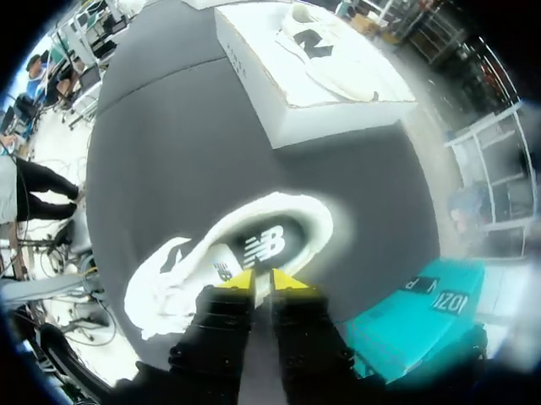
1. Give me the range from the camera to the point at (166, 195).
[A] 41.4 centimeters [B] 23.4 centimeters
[B]
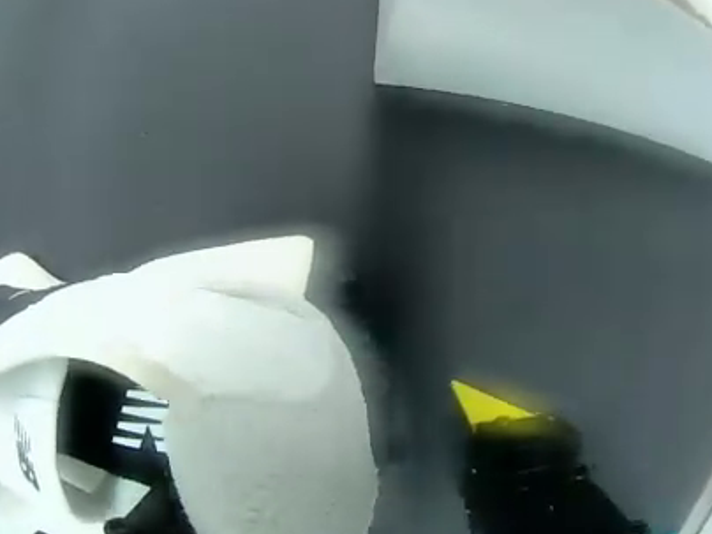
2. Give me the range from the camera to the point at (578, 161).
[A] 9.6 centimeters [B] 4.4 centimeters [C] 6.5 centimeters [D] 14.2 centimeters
[D]
